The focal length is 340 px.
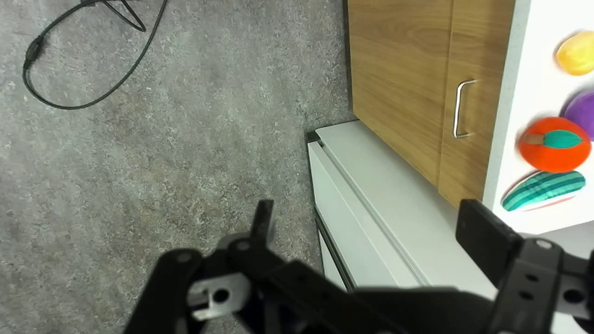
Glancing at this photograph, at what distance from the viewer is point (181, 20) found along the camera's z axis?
1.15m

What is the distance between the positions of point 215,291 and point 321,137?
1185 mm

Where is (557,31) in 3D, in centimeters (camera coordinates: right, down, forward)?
(35.1, -18.4, 46.2)

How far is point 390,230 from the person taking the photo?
2.449ft

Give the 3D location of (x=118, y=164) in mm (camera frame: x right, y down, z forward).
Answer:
(-714, -10, 1351)

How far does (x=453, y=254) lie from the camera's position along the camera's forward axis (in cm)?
65.2

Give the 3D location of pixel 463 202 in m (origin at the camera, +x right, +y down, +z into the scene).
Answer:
(0.075, 0.016, 0.154)

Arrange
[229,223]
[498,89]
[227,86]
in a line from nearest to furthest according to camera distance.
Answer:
[498,89] < [227,86] < [229,223]

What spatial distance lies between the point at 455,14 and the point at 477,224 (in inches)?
23.11

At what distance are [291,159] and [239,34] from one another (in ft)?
1.74

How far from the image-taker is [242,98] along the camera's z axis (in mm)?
1300

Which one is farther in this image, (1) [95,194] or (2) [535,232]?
(1) [95,194]

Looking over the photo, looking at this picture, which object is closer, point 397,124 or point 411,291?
point 411,291

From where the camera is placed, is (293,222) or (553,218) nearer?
(553,218)

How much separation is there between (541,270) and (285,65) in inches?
49.13

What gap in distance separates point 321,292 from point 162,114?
1326 millimetres

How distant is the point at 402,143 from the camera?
0.93 metres

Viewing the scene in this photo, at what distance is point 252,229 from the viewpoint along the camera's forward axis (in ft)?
0.42

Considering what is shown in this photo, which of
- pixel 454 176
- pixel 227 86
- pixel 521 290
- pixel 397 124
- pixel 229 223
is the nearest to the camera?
pixel 521 290

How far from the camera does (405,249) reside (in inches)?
26.94

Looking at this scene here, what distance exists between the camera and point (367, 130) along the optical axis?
4.121 ft

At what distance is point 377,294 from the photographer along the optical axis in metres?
0.10

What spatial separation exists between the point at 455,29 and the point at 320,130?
0.76 m
